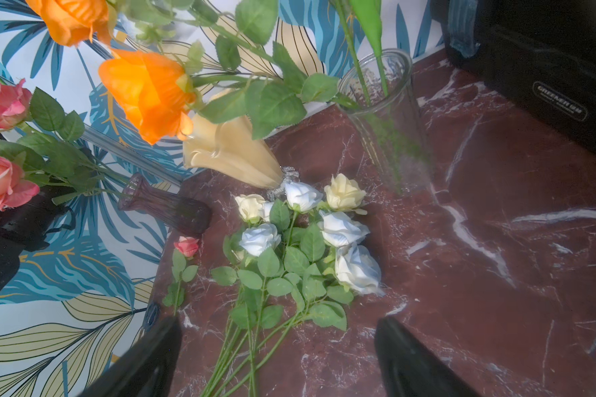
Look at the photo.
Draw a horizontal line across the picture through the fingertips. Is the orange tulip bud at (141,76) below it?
no
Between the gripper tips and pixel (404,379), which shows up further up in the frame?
the gripper tips
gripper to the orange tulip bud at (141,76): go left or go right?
left
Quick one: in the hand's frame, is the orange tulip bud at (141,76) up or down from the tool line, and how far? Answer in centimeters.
8.8 centimetres up
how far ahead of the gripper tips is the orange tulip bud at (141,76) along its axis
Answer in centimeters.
10.9 centimetres
